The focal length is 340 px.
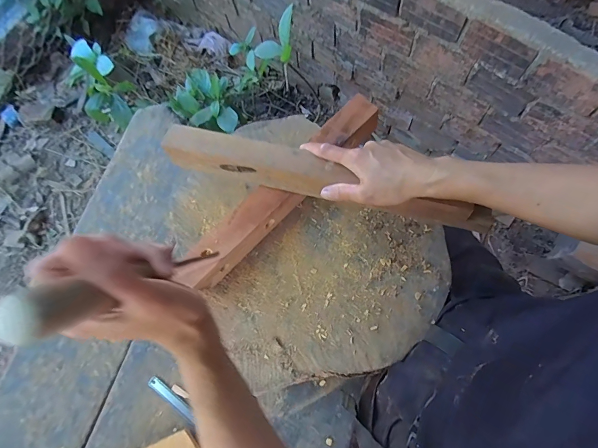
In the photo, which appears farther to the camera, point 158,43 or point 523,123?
point 158,43

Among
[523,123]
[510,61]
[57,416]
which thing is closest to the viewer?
[57,416]

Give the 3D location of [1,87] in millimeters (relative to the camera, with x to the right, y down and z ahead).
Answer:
(-1241, -575, 1560)

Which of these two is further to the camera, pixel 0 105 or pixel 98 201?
pixel 0 105

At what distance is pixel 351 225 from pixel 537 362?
1.031 feet

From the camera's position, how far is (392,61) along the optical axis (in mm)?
1033

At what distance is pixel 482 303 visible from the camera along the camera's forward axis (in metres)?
0.393

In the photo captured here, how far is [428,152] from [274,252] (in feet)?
3.358

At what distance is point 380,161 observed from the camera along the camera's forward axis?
0.375 metres

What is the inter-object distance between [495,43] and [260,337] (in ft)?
2.720

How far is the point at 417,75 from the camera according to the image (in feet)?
3.287

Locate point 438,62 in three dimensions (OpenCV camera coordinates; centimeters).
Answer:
(39.0, -44.8, 92.0)

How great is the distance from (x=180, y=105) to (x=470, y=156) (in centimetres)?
100.5

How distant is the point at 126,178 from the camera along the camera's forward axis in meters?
0.789

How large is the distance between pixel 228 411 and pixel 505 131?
41.05 inches

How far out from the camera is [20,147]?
1.537 m

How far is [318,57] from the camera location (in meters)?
1.267

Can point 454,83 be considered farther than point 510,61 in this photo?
Yes

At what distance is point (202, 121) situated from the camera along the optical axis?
3.737ft

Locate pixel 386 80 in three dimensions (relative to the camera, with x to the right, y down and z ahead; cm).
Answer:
(29.7, -47.8, 111.9)

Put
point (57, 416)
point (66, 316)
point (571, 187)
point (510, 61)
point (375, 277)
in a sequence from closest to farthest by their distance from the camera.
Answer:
point (66, 316) → point (571, 187) → point (375, 277) → point (57, 416) → point (510, 61)

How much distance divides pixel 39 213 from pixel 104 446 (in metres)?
1.097

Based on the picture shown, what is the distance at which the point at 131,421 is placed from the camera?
658mm
